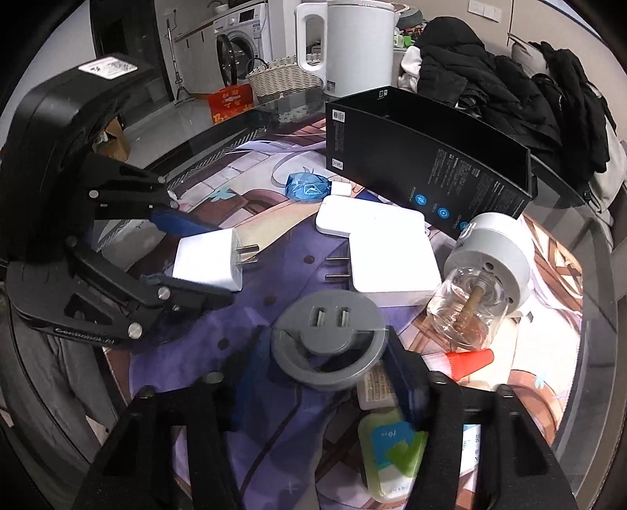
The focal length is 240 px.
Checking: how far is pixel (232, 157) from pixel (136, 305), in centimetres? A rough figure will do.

22

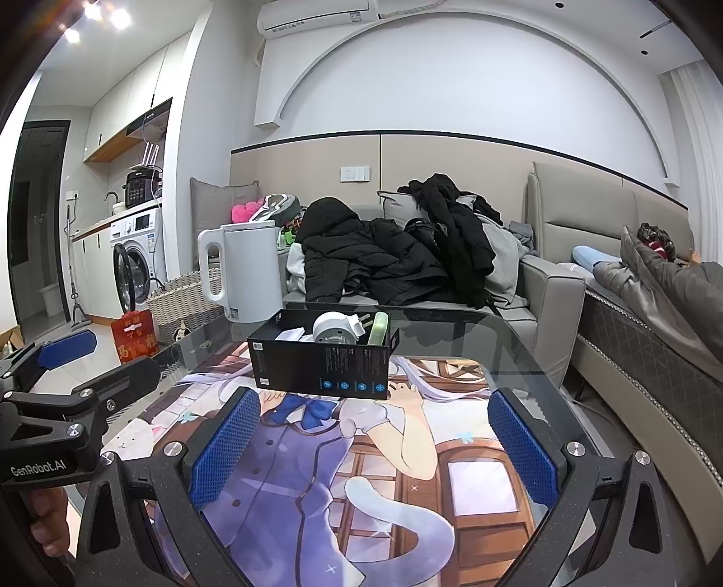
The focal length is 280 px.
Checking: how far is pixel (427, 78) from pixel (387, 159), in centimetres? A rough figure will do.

65

